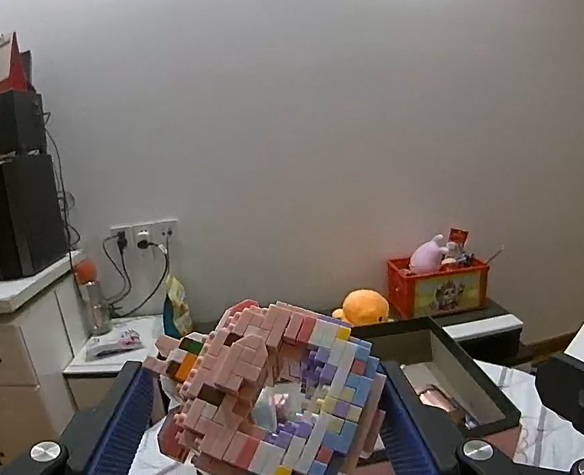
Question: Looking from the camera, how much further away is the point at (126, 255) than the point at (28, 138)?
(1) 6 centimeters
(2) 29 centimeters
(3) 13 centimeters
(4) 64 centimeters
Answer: 2

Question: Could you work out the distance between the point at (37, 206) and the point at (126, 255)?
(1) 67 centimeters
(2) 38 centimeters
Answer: 2

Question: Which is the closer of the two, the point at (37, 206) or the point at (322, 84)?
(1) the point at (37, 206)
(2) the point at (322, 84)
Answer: 1

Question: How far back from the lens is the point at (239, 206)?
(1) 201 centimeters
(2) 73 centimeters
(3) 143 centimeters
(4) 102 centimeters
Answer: 3

